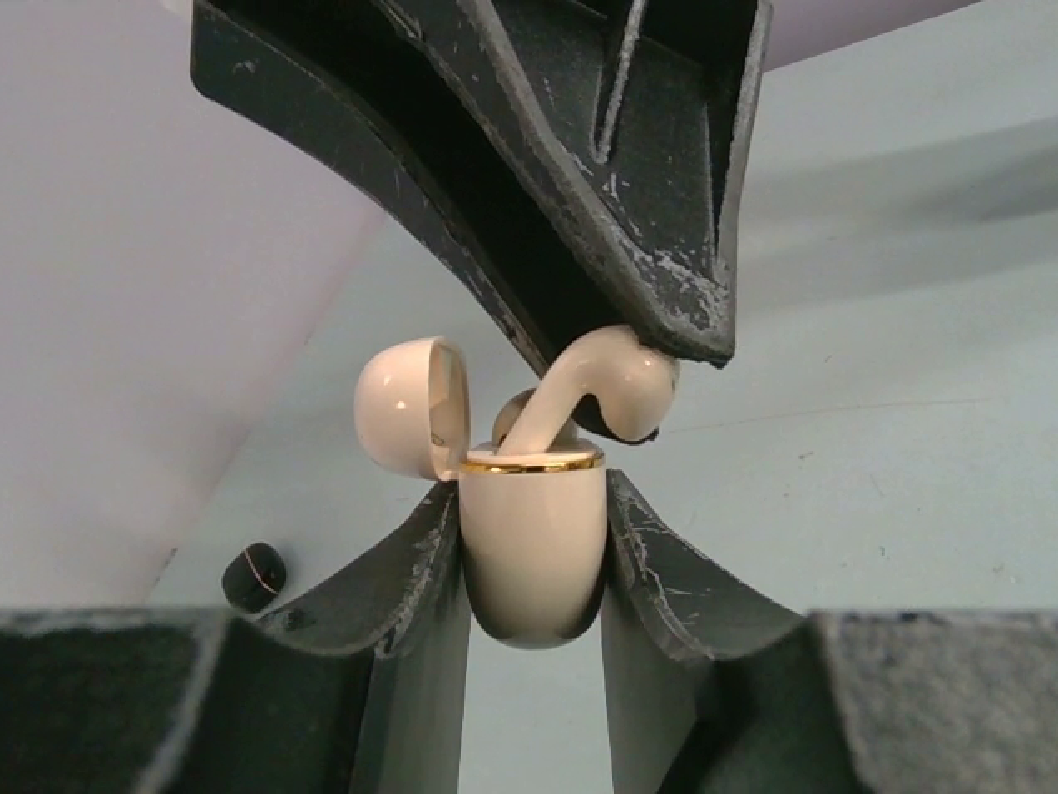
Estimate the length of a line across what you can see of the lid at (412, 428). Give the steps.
True span ~ 2.0 cm
Edge pixels: (412, 342), (412, 475)
Span in the image = 475 - 342 = 133 px
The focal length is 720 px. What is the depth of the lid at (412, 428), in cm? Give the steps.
Depth = focal length * true span / span in the image = 720 * 2.0 / 133 = 10.8 cm
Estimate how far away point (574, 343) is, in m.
0.107
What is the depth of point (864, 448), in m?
0.375
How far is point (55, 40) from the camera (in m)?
0.594
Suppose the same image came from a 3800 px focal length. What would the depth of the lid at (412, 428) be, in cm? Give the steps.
Depth = focal length * true span / span in the image = 3800 * 2.0 / 133 = 57.1 cm
